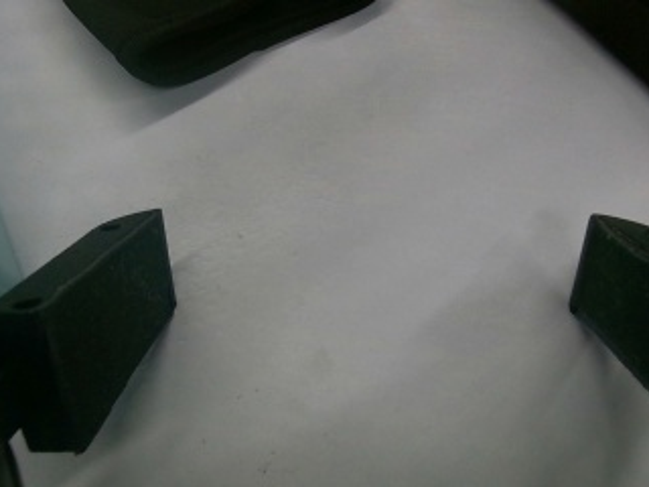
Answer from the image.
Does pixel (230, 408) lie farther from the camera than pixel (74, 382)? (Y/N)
Y
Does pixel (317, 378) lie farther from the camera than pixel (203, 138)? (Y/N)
N
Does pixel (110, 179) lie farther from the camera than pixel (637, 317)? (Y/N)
Y
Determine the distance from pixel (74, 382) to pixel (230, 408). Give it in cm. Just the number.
3.3
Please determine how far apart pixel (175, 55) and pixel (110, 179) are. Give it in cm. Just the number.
3.8
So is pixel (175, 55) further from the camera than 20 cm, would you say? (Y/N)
N
